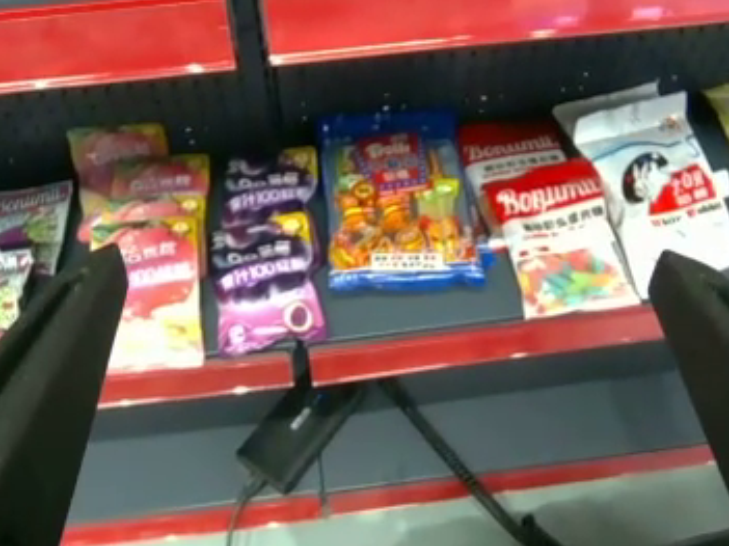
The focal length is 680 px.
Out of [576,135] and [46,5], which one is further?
[576,135]

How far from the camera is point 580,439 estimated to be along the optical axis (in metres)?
1.035

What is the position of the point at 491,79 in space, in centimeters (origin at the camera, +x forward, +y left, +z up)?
(82.4, -15.0, 22.8)

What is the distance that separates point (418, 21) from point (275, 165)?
0.453 m

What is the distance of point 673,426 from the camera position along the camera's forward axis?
104.8 cm

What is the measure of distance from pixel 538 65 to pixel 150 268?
0.506 meters

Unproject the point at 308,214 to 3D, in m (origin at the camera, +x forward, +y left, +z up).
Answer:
(0.755, 0.063, 0.062)

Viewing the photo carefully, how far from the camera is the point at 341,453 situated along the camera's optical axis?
3.340 ft

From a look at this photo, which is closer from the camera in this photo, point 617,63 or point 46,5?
point 46,5

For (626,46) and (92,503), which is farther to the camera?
(92,503)

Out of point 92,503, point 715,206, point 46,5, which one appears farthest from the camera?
point 92,503

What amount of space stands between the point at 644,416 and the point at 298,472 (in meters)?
0.543

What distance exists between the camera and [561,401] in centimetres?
106.1

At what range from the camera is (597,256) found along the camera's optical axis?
2.370 feet

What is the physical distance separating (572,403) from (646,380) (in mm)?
129

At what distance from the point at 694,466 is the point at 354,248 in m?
0.763

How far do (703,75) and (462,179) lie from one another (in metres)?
0.359

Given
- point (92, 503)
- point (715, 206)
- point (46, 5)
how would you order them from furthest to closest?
point (92, 503) > point (715, 206) > point (46, 5)

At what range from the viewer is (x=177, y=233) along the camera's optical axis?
0.721 meters

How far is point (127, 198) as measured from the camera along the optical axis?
0.761 m

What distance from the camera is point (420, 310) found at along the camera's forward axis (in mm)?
704

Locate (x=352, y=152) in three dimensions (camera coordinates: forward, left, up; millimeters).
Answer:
(777, 15, 134)

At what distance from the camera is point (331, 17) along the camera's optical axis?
1.181ft
